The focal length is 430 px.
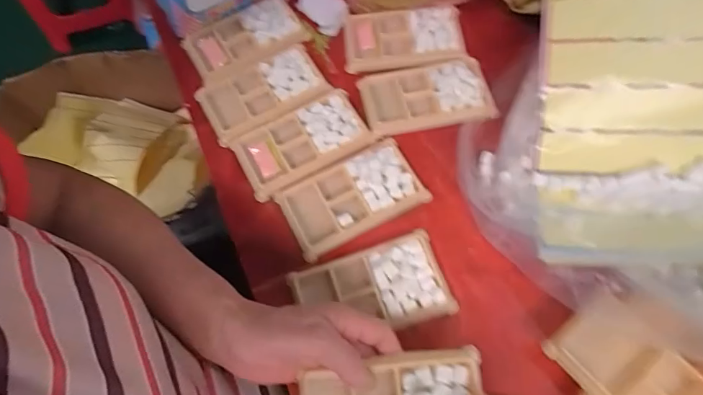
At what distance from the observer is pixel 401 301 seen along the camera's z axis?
38.9 cm

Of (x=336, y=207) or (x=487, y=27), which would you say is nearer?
(x=336, y=207)

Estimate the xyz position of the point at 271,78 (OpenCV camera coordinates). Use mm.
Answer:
(-92, -136, 495)

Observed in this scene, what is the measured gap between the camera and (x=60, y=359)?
20.8cm

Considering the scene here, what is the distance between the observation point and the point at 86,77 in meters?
1.098

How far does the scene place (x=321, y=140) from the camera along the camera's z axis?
0.460m

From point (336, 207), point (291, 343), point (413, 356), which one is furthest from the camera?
point (336, 207)

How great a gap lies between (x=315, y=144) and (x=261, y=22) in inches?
7.12

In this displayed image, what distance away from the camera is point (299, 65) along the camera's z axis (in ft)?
1.632

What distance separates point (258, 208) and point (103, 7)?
1386 mm

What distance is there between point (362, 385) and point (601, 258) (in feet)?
0.741

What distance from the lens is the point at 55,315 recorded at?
21.9cm

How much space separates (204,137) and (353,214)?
0.193m

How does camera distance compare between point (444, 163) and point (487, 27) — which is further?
point (487, 27)

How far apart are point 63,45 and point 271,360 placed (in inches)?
63.10

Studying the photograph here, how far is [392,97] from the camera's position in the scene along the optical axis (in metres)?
0.477

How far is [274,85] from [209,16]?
113mm

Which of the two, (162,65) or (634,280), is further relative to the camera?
(162,65)

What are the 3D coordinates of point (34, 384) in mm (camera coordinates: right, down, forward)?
(-143, 85, 195)

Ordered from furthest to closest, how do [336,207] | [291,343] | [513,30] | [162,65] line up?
1. [162,65]
2. [513,30]
3. [336,207]
4. [291,343]

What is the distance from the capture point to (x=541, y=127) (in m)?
0.413

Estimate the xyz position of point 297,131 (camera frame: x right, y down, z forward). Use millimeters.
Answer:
(-59, -71, 467)

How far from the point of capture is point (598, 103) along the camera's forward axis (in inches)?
15.62
